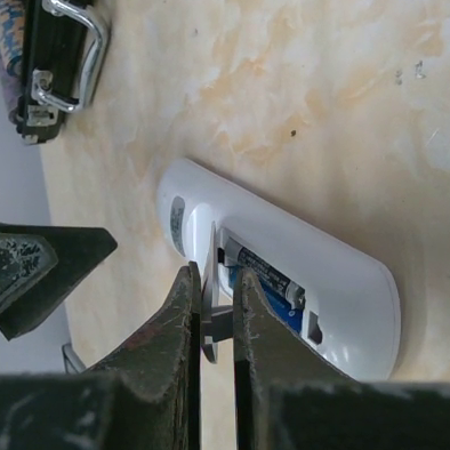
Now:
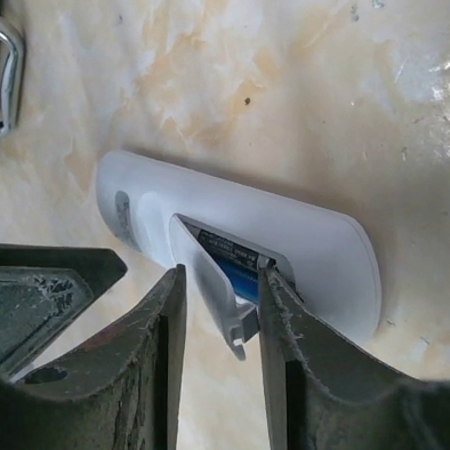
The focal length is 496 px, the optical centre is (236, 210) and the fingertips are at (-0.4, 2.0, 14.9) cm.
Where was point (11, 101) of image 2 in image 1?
[90, 82]
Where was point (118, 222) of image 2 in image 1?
[170, 224]
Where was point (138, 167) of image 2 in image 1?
[196, 177]
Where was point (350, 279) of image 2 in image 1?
[370, 319]
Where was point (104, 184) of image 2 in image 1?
[165, 187]
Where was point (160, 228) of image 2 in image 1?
[206, 238]
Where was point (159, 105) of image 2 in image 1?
[216, 118]
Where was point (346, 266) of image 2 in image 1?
[369, 307]
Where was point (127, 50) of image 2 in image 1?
[196, 61]
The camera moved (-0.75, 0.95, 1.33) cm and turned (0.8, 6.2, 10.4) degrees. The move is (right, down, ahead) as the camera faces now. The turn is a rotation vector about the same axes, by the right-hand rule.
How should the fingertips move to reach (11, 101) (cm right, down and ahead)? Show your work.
Match in image 1: (90, 82)
Lens distortion: small
Corrected for the turn = (90, 82) rotated by (-0.8, -6.2, -10.4) degrees = (9, 119)
Parallax in y = 119 - 101 = 18 px
Pixels from centre = 119 - 210 = -91 px
Depth = (focal length * move down - pixels from centre * move ahead) / parallax = (496 * 0.95 - (-91) * 1.33) / 18 = (471.2 - (-121.03)) / 18 = 592.23 / 18 = 32.9 cm
Right of the camera = (x - centre x) * depth / focal length = (11 - 236) * 32.9 / 496 = -14.9 cm
Down from the camera = (y - centre y) * depth / focal length = (101 - 210) * 32.9 / 496 = -7.2 cm
From the fingertips = (right, down, depth) - fingertips = (-14.9, -7.2, 32.9) - (-0.4, 2.0, 14.9) = (-14.5, -9.2, 18.0) cm
Between the fingers? no
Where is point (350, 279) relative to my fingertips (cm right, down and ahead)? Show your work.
Match in image 1: (370, 319)
Lens distortion: small
Corrected for the turn = (370, 319) rotated by (-0.8, -6.2, -10.4) degrees = (332, 303)
Parallax in y = 303 - 279 = 24 px
Pixels from centre = 303 - 210 = 93 px
Depth = (focal length * move down - pixels from centre * move ahead) / parallax = (496 * 0.95 - 93 * 1.33) / 24 = (471.2 - 123.69) / 24 = 347.51 / 24 = 14.5 cm
Right of the camera = (x - centre x) * depth / focal length = (350 - 236) * 14.5 / 496 = 3.3 cm
Down from the camera = (y - centre y) * depth / focal length = (279 - 210) * 14.5 / 496 = 2.0 cm
From the fingertips = (right, down, depth) - fingertips = (3.3, 2.0, 14.5) - (-0.4, 2.0, 14.9) = (3.7, 0.0, -0.4) cm
Between the fingers? maybe
